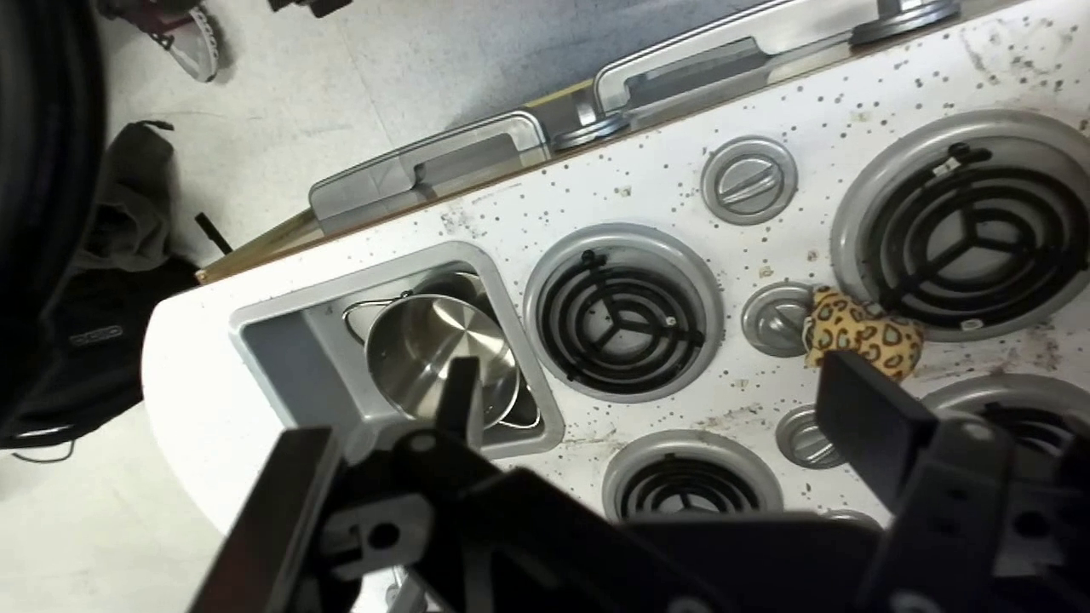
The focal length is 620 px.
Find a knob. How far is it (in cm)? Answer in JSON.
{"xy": [771, 320], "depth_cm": 39.5}
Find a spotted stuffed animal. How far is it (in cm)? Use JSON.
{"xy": [864, 334], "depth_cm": 35.8}
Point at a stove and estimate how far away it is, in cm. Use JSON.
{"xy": [758, 250], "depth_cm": 38.5}
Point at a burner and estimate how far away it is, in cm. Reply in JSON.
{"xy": [970, 235], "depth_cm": 34.6}
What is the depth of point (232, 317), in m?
0.49
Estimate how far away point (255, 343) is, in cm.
50.6
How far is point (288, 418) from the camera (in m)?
0.53
